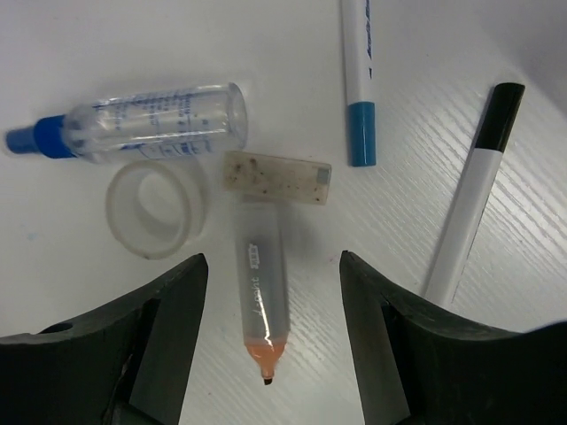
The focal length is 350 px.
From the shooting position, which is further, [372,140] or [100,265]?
[100,265]

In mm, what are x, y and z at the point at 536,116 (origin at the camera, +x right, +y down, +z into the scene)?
(117, -46, 161)

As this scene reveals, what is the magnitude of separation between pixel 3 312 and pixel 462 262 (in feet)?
0.919

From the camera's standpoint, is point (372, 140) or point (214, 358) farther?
point (214, 358)

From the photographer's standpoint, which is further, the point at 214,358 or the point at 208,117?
the point at 214,358

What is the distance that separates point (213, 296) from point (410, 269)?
0.358 ft

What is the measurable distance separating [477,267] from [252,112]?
0.455 ft

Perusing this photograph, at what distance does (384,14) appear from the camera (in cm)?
16.4

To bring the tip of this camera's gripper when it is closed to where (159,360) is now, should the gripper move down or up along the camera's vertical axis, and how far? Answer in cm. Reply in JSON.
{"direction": "down", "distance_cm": 2.0}

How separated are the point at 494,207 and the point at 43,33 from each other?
257mm

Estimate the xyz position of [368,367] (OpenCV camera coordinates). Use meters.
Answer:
(0.025, 0.045, 0.102)

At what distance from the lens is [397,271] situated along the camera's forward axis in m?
0.181

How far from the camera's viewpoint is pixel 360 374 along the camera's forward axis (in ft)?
0.374

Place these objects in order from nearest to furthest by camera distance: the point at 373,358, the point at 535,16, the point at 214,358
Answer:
1. the point at 373,358
2. the point at 535,16
3. the point at 214,358

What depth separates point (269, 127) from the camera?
18.1 cm

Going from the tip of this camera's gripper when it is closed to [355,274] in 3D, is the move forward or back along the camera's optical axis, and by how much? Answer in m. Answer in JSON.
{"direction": "back", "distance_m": 0.030}

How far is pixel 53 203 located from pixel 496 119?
9.60 inches

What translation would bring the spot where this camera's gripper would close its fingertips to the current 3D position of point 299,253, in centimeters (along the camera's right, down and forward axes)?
(1.3, 0.1, 3.9)

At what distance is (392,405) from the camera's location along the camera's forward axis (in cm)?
7.9

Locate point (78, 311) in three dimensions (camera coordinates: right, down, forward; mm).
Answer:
(-129, 60, 217)

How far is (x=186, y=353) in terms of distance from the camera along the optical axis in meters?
0.119

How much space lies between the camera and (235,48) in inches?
6.98

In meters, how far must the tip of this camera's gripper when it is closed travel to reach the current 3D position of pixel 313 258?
0.043

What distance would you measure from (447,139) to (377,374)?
0.401ft

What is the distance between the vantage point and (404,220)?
6.97 inches

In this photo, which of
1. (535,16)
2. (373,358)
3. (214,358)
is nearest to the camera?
(373,358)

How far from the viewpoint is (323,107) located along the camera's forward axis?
0.175m
